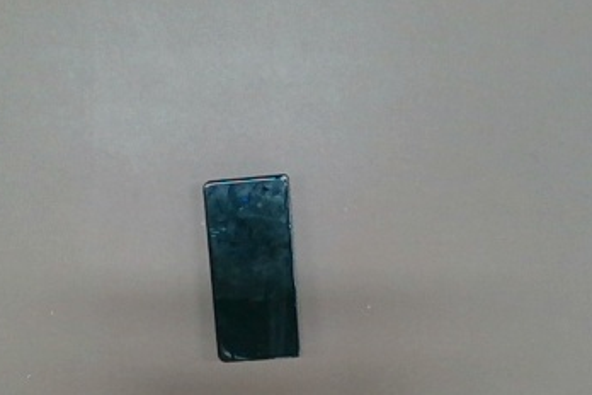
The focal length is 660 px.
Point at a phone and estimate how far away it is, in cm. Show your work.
Location: (249, 225)
Edge pixels: (245, 177), (260, 359)
Apparent size = sqrt((260 - 245)**2 + (359 - 177)**2) = 183 px
True size ~ 15.7 cm
Distance from the camera = focal length * true size / apparent size = 660 * 15.7 / 183 = 56.6 cm
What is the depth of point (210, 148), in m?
0.551
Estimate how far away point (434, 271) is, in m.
0.566
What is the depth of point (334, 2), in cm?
52.7
